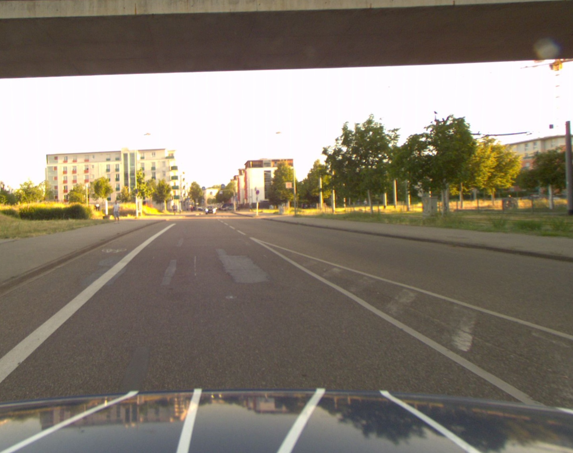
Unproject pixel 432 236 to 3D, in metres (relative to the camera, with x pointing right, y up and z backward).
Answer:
(5.61, -0.38, -16.81)

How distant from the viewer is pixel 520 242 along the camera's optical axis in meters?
14.6

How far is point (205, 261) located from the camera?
9.93m

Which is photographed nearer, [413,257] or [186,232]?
[413,257]

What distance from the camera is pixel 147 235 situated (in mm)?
17655

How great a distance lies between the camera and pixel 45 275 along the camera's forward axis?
24.2 ft

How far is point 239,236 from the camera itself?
17.5 m

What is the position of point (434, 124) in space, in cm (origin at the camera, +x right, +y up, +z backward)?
(914, 674, -2652)

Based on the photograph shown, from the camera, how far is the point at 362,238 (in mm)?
17272

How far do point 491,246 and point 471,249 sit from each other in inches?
32.0

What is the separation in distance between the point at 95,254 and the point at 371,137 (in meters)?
21.4

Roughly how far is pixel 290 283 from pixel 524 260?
7535 millimetres

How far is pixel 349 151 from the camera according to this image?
29.4 meters

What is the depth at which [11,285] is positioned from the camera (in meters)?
6.07

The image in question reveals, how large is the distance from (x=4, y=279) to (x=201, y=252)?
5.85 metres

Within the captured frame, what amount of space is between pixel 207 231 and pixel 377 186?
13624mm

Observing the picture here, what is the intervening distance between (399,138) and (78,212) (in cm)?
2783

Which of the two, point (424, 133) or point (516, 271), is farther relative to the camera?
point (424, 133)

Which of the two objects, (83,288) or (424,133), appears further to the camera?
(424,133)

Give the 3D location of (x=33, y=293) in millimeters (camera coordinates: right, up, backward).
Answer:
(-4725, -1292, -5953)

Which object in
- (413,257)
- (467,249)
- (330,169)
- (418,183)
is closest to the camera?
(413,257)

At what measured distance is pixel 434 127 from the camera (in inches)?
1044

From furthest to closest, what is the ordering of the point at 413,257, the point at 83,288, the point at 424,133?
1. the point at 424,133
2. the point at 413,257
3. the point at 83,288
